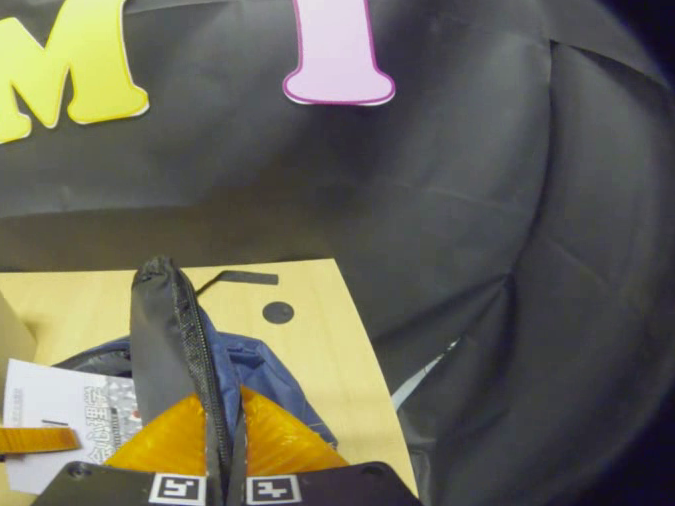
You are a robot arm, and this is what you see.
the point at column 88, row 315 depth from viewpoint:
48.1 cm
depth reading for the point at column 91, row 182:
45.7 cm
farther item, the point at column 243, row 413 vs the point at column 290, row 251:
the point at column 290, row 251
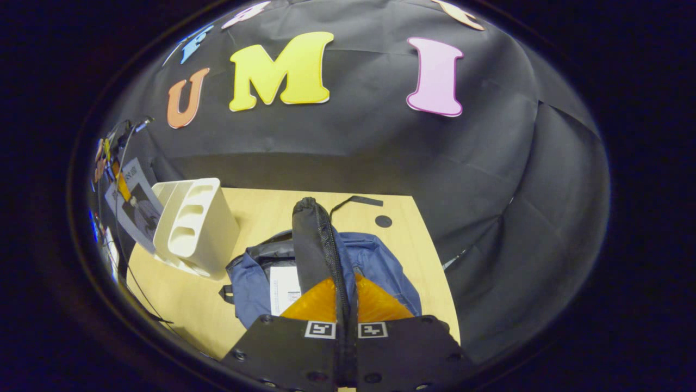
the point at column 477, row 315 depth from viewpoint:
56.3 cm
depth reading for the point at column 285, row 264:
38.0 cm
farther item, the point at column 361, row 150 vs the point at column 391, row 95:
the point at column 361, row 150
